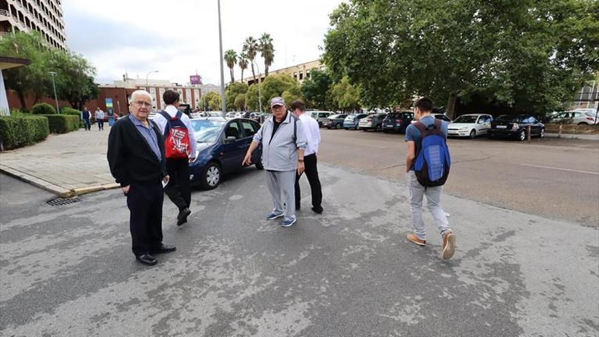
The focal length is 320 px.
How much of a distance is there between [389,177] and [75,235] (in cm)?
633

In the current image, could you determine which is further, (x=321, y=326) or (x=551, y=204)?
(x=551, y=204)

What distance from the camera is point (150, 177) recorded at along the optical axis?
3266 millimetres

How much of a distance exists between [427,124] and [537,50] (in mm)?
17694

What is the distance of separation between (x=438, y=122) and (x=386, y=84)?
20.0 m

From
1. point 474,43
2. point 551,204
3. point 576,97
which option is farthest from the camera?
point 576,97

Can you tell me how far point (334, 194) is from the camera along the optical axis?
20.6 ft

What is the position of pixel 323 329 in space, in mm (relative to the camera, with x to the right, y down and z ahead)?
(179, 1198, 2375)

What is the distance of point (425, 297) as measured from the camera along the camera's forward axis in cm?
279

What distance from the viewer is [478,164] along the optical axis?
31.3 feet

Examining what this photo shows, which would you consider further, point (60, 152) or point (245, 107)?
point (245, 107)

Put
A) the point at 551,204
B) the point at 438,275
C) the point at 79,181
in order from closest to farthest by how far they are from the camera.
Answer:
the point at 438,275, the point at 551,204, the point at 79,181

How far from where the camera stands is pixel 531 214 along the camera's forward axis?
16.3 feet

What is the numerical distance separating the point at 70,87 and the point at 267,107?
27949mm

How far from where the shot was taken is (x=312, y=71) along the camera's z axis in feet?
151

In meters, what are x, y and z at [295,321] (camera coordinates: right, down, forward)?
(-0.03, 1.18, 2.47)

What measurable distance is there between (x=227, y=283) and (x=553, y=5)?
2364 cm

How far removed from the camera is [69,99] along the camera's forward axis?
39.8 meters

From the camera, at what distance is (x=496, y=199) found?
229 inches

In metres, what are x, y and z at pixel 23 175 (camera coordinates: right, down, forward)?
(-6.24, 0.17, 7.23)

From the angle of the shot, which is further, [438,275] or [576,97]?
[576,97]

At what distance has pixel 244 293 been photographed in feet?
9.36

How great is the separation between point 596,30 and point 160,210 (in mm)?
24059
